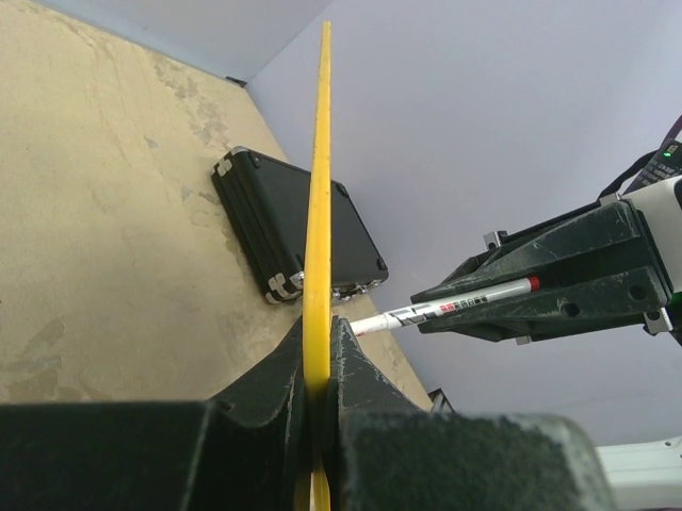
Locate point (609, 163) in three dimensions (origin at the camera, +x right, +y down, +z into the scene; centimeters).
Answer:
(41.0, -15.0, 64.6)

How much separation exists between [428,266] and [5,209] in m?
0.61

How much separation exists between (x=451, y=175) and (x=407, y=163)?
0.08 m

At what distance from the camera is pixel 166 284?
0.40 m

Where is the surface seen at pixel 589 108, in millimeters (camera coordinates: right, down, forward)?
(382, -238, 648)

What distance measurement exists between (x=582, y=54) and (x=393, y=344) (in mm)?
567

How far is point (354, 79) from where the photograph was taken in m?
0.78

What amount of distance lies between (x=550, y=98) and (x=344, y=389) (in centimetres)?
73.0

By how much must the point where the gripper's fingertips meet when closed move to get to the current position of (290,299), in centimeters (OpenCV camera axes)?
(-6.4, 2.7, 37.6)

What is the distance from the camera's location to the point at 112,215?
386 millimetres

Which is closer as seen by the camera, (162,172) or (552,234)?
(552,234)

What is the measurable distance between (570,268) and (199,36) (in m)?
0.69

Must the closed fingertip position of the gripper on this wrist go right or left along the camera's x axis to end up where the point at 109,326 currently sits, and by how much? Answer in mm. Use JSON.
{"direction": "left", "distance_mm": 181}

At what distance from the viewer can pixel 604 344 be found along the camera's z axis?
682 millimetres

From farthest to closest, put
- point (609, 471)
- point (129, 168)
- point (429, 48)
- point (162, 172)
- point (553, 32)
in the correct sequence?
point (429, 48) > point (553, 32) > point (162, 172) > point (129, 168) > point (609, 471)

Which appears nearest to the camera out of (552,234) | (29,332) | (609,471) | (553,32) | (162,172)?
(609,471)

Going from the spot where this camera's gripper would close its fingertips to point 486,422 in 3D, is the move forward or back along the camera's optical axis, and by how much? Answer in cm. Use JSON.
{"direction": "back", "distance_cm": 11.4}

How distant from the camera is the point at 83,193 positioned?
1.226 feet

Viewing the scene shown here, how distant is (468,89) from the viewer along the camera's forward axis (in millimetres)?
712

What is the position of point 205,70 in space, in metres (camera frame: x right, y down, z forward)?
(-0.261, -0.344, 0.752)

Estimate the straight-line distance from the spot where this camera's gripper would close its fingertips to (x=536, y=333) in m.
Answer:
0.18

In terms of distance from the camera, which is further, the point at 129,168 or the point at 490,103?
the point at 490,103

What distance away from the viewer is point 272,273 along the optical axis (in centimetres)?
50.0

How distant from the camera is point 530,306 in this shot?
0.23m

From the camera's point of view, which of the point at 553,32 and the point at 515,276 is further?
the point at 553,32

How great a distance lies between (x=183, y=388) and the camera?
0.35m

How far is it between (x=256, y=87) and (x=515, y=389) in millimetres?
776
